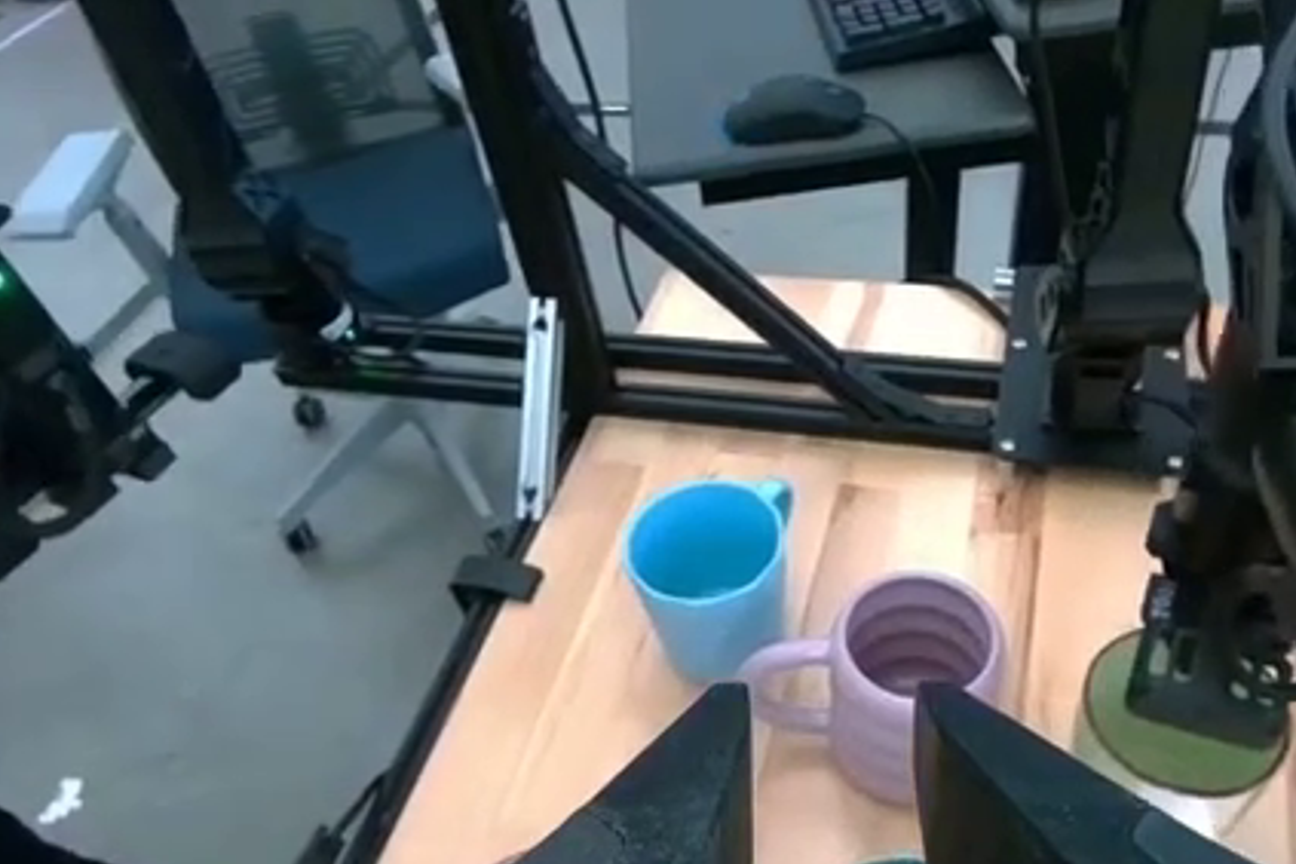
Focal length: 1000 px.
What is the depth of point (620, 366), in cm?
77.7
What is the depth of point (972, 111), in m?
0.889
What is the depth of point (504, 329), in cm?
80.7
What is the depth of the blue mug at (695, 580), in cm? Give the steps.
Actual span ≈ 8.9 cm
Edge pixels: (632, 580), (785, 580)
Apparent span = 785 - 632 = 153 px
Distance = focal length · actual span / apparent span = 1000 · 8.9 / 153 = 58.2 cm
